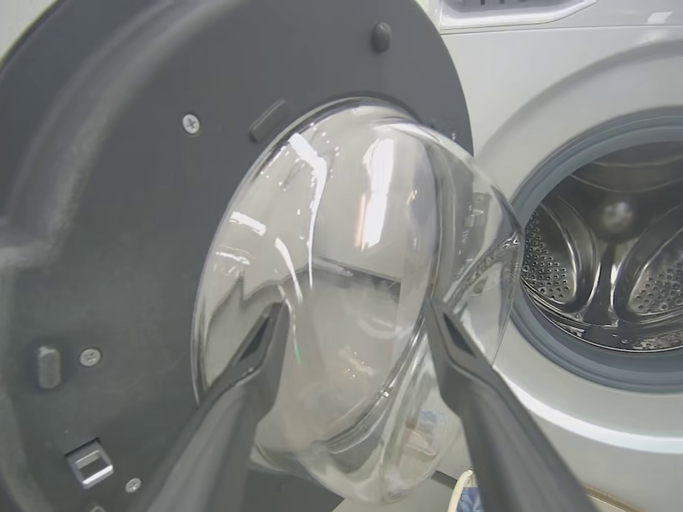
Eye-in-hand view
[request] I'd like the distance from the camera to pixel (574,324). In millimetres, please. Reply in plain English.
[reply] It's about 456 millimeters away.
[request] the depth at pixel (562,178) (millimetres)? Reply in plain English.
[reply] It's 417 millimeters away.
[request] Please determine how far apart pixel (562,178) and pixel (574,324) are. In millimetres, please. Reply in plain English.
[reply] They're about 197 millimeters apart.
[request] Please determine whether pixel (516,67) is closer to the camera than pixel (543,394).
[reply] yes
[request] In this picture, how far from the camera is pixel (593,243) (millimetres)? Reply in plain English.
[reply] That's 438 millimeters.
